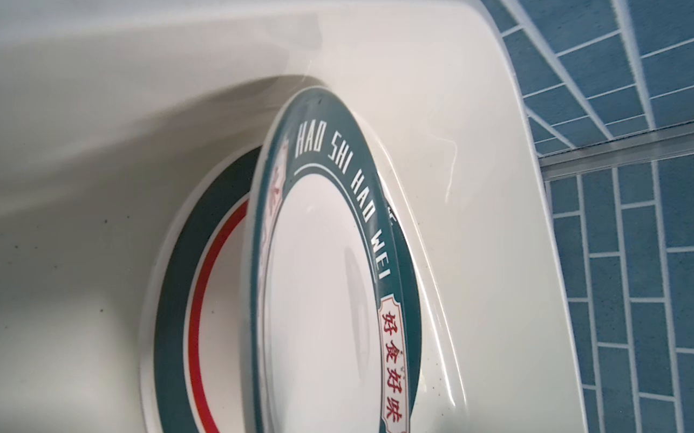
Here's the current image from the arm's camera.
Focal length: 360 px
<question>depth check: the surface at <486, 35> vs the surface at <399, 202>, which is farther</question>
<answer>The surface at <399, 202></answer>
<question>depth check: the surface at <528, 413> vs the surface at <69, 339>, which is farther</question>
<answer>The surface at <528, 413></answer>
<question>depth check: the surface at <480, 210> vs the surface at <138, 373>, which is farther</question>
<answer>The surface at <480, 210></answer>
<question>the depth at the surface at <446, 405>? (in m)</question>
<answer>0.282 metres</answer>
